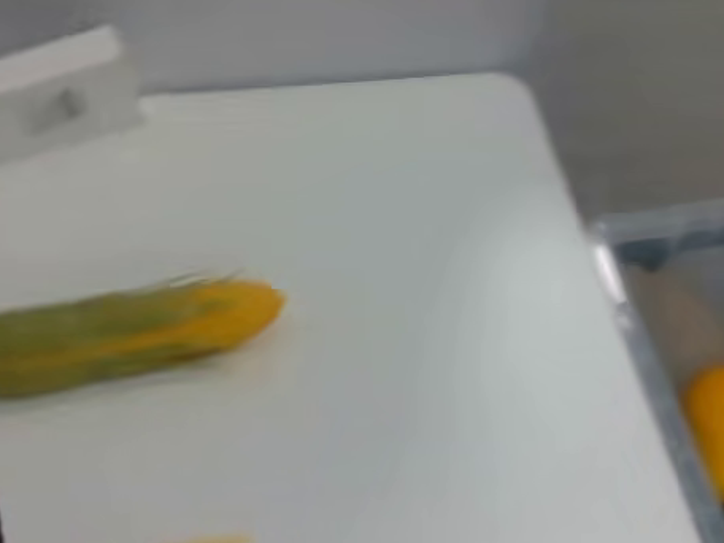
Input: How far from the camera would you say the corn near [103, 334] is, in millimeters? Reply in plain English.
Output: The corn near [103, 334] sits 548 millimeters from the camera.
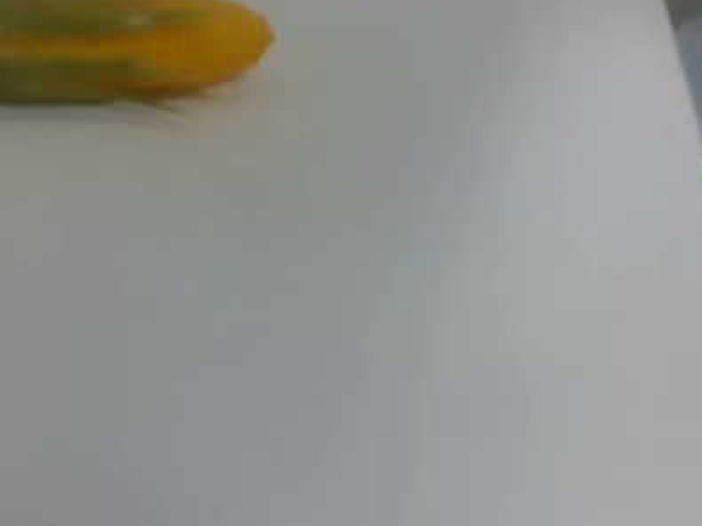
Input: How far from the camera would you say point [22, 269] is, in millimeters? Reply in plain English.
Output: Point [22, 269] sits 428 millimeters from the camera.
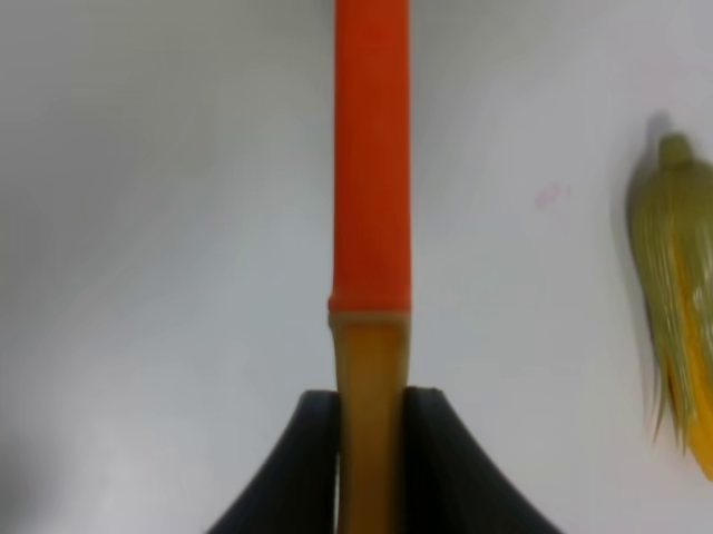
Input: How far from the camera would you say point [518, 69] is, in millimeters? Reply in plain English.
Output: Point [518, 69] sits 359 millimeters from the camera.
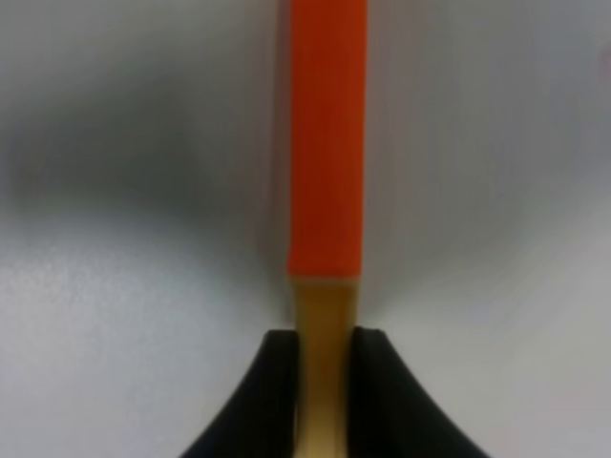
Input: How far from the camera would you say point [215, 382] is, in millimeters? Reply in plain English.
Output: Point [215, 382] sits 141 millimeters from the camera.
